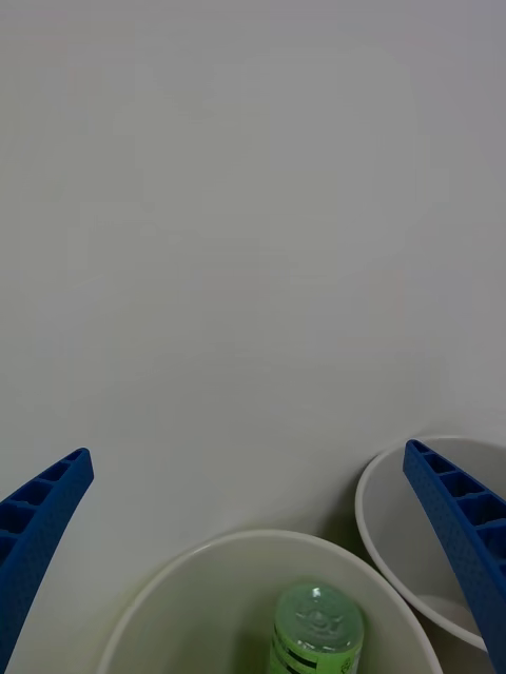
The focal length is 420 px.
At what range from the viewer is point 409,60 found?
28.2cm

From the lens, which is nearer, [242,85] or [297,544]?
[242,85]

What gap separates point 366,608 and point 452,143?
36.0 cm

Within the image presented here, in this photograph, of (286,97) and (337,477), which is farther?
(337,477)

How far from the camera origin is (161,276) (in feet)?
0.829

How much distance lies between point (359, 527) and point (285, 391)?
0.126 metres

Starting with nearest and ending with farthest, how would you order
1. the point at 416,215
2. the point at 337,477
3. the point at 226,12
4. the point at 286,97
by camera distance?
the point at 226,12
the point at 286,97
the point at 416,215
the point at 337,477

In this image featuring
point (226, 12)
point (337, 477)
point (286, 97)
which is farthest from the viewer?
point (337, 477)

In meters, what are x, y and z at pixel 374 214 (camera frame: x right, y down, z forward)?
(0.093, -0.094, 0.312)

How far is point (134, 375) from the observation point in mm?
263

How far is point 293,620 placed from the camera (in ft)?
0.973

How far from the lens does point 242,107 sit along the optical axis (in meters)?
0.245

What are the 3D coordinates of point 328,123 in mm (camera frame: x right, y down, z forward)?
(51, -142, 272)

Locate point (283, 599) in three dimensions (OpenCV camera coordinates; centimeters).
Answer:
(2.4, 19.9, 31.4)

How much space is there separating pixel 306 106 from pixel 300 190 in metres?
0.050

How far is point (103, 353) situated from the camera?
250mm

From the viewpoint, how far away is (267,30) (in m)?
0.237

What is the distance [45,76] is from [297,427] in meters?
0.285

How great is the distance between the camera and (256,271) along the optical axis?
0.929 ft

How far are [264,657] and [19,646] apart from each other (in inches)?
7.90

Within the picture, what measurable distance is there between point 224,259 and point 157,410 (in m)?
0.110

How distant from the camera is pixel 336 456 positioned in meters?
0.382

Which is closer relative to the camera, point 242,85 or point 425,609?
point 242,85
